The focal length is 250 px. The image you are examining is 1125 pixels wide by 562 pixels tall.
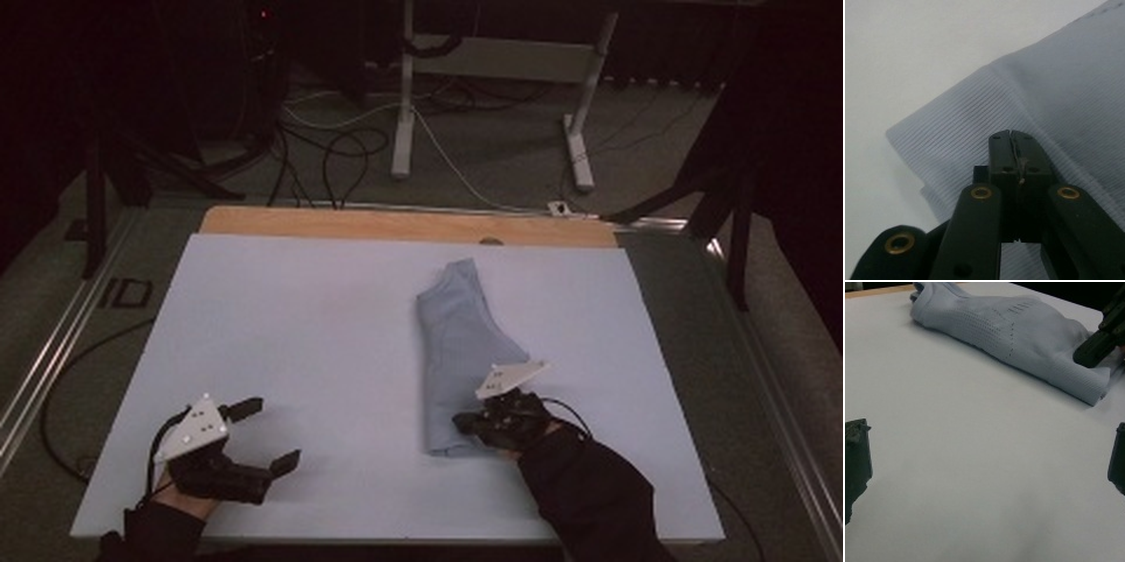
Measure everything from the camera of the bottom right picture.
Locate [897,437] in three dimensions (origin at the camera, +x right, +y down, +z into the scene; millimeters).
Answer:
(-67, 12, 189)

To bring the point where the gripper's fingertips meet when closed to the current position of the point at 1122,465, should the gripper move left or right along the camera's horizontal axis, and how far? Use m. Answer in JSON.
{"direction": "right", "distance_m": 0.044}

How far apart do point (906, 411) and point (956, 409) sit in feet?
0.144

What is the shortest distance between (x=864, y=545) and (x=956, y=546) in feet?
0.159

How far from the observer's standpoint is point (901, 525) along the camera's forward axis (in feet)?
0.458

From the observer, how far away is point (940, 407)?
225 millimetres

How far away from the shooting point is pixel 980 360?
304 mm

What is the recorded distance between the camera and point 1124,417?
0.258 meters

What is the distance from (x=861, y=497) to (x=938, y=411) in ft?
0.320

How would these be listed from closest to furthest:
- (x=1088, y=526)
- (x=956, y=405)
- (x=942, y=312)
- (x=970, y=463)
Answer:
1. (x=1088, y=526)
2. (x=970, y=463)
3. (x=956, y=405)
4. (x=942, y=312)

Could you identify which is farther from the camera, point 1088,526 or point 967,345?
point 967,345

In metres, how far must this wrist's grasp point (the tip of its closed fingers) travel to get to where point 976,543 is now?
0.065

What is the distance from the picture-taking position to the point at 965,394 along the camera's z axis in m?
0.247

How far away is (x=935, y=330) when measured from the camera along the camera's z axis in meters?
0.349

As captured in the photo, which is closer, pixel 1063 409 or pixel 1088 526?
pixel 1088 526

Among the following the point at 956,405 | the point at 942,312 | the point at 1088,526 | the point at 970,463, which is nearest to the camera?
the point at 1088,526

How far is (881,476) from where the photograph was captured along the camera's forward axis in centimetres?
16.1

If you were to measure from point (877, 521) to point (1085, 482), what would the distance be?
14.3 cm

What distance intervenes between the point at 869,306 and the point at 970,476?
352mm

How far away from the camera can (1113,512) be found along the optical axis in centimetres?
17.1

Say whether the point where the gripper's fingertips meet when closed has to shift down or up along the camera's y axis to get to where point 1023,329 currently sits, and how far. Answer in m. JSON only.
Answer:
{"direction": "up", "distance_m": 0.113}

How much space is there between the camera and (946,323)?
32.5cm

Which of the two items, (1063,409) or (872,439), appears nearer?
(872,439)

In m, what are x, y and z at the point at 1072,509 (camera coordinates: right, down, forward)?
(0.056, 0.057, 0.167)

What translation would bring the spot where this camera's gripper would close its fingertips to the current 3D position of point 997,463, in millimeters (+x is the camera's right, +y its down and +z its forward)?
(7, 23, 72)

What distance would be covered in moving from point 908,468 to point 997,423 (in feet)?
0.282

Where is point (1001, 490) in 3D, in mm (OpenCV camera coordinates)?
(11, 45, 169)
